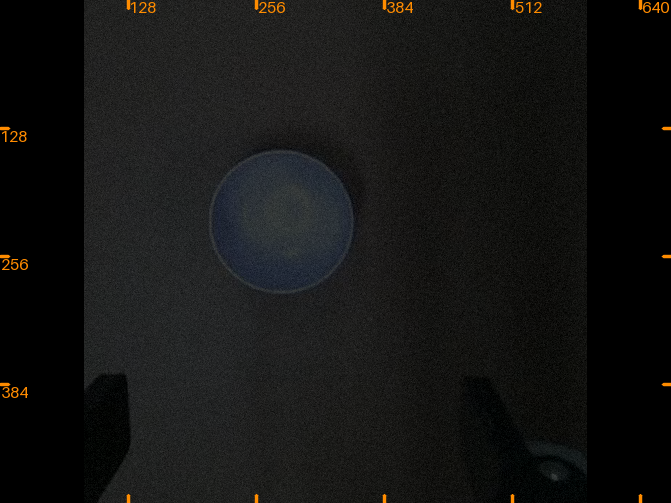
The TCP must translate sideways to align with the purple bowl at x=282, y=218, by 0.044 metres left.
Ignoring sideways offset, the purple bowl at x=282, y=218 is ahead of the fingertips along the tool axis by 0.411 metres.
